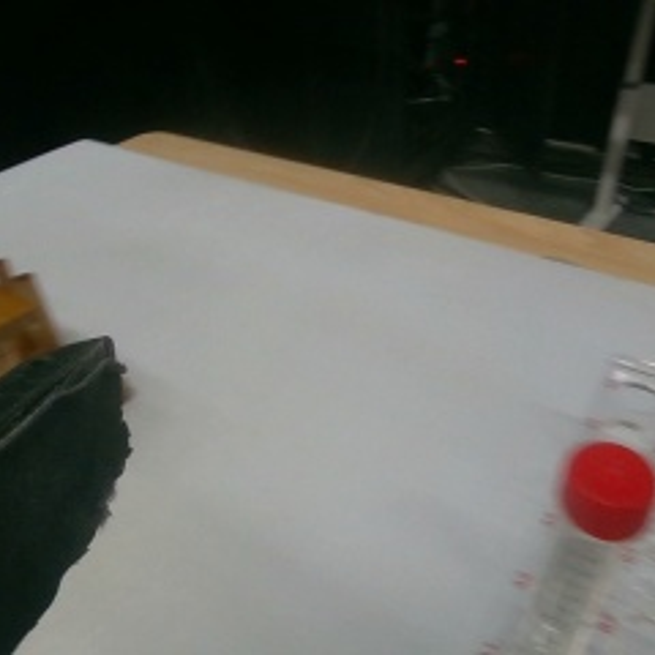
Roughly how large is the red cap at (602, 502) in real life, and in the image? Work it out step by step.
True size ≈ 2.2 cm
Endpoints: (587, 533), (630, 447)
Size in the image = √((630 − 587)² + (533 − 447)²) = 96 px
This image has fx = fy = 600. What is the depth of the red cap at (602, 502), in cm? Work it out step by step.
Distance = focal length × true size / size in the image = 600 × 2.2 / 96 = 13.8 cm
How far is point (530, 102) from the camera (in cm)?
169.6
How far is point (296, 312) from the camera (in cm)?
40.0
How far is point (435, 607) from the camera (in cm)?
23.7
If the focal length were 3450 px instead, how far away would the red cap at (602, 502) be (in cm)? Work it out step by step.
Distance = focal length × true size / size in the image = 3450 × 2.2 / 96 = 79.1 cm
